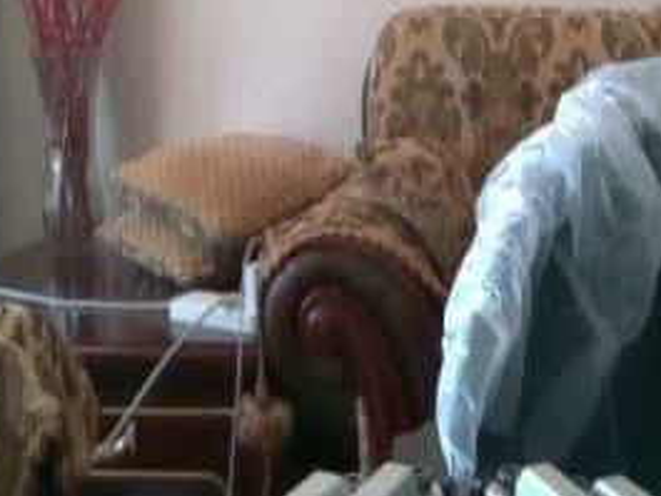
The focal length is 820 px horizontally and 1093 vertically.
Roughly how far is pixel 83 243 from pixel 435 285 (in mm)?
1036

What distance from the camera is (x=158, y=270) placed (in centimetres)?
176.7

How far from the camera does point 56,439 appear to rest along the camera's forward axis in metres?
0.922

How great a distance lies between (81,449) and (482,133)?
106.2 cm

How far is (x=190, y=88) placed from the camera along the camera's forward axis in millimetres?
2219

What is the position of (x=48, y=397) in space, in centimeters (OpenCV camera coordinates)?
(-30.2, 11.9, 91.3)

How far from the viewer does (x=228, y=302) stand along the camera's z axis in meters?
1.482

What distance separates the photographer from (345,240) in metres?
1.300

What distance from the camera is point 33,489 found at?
87.6 cm

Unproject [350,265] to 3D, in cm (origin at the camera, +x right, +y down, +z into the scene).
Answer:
(3.2, 1.9, 129.2)

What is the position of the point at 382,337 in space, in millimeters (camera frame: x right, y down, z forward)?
(83, 105, 1291)

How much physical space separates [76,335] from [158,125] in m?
0.843

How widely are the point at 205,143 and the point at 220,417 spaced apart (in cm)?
61.3

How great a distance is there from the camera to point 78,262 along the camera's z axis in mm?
1891

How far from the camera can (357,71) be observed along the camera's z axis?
2145mm

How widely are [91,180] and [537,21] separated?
44.64 inches

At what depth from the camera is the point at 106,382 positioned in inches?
56.80
